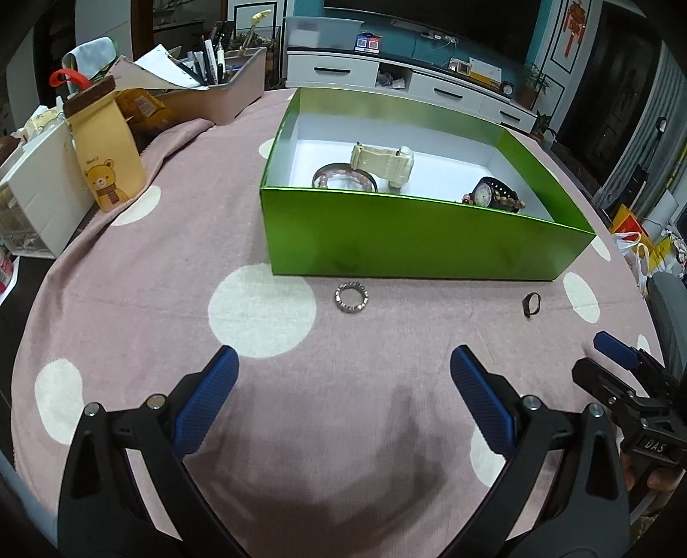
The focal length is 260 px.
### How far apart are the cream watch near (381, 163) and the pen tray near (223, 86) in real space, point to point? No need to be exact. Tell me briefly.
About 261 millimeters.

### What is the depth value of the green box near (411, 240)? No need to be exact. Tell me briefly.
Looks like 156 millimeters.

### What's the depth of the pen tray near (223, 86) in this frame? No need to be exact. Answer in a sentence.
The camera is 269 millimeters from the pen tray near (223, 86).

